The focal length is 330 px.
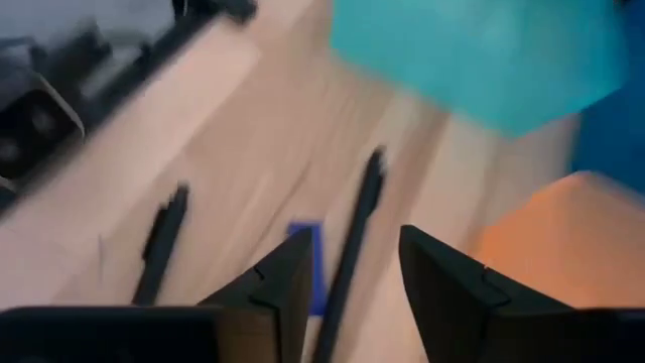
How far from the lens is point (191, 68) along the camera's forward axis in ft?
0.69

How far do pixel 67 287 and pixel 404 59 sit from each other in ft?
0.79

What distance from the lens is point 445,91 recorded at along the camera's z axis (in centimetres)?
24.2

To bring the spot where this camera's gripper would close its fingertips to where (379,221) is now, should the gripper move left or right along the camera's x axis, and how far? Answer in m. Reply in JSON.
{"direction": "right", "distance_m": 0.023}

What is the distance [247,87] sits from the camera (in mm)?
215

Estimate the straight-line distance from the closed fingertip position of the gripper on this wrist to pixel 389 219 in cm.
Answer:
9.7

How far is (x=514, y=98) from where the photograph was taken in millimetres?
222

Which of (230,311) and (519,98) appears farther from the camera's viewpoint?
(519,98)

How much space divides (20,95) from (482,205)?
25.7 centimetres

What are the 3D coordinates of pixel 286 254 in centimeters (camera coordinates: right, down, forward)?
(-0.9, 1.8, 8.2)

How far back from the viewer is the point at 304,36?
243mm

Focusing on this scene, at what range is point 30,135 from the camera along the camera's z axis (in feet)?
0.49

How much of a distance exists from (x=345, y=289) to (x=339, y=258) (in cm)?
1.7

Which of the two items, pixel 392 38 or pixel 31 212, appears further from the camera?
pixel 392 38

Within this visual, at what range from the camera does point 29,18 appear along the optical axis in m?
0.20

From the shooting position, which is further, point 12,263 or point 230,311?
point 12,263

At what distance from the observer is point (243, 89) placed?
0.21 m

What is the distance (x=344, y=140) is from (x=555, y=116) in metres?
0.14

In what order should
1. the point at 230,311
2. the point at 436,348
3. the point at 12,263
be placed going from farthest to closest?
the point at 12,263 > the point at 436,348 > the point at 230,311

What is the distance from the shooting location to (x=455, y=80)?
23.1 centimetres

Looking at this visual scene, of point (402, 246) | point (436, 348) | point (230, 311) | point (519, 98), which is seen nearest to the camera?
point (230, 311)

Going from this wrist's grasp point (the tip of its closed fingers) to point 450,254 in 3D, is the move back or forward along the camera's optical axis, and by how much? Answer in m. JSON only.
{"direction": "back", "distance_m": 0.028}

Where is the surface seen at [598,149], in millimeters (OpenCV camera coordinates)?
(199, -25, 235)

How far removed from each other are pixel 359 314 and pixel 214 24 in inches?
8.35

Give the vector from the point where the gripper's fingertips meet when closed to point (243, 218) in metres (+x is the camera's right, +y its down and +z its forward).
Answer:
(-0.055, 0.001, 0.073)

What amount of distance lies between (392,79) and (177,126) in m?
0.15

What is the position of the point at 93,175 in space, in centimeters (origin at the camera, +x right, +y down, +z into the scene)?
(-12.3, -0.4, 17.3)
